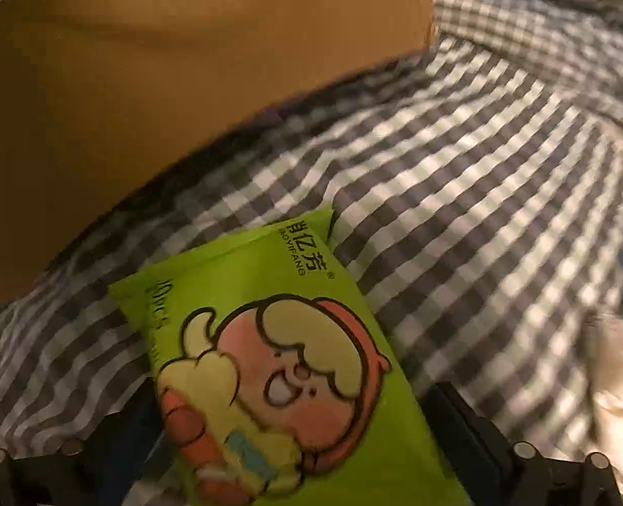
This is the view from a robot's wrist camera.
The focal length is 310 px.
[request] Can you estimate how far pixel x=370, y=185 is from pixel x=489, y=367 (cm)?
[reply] about 10.1 cm
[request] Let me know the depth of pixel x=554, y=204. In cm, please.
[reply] about 14.5 cm
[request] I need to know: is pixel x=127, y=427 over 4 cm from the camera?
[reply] yes
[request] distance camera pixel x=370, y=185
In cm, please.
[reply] about 15.4 cm
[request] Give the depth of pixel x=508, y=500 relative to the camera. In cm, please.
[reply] about 4.3 cm
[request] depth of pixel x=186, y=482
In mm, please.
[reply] about 70 mm
